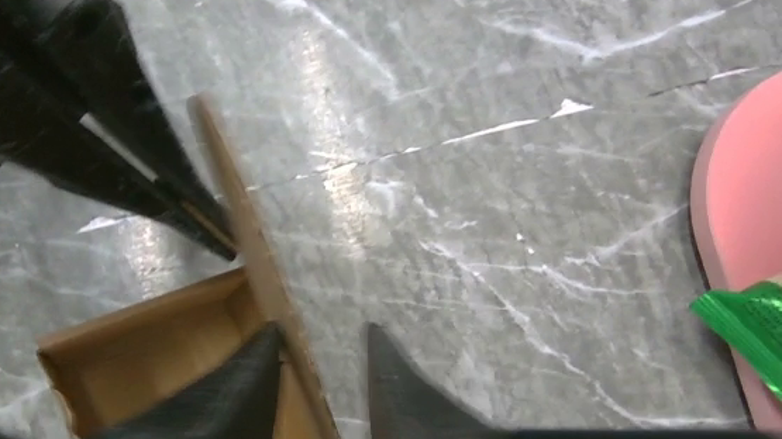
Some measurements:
Input: I need the green packet located at (x=746, y=317) lined up with the gripper without moving the gripper. Should I move it left or right, as it appears in the image?
A: left
B: right
Output: A
Input: The box located at (x=116, y=363) doesn't move. Which way, right or left, does the green packet located at (x=746, y=317) need to travel in the image to reach it?
A: right
B: left
Output: B
Input: Determine whether a 7 inches forward translation of the gripper moves the fingertips beyond the point level with the green packet located at (x=746, y=317).
A: No
B: Yes
Output: B
